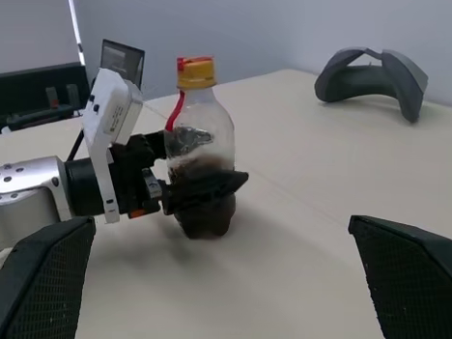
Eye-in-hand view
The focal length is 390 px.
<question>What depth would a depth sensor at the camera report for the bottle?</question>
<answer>11.9 inches</answer>
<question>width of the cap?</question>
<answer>1.1 inches</answer>
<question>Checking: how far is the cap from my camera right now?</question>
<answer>11.4 inches</answer>
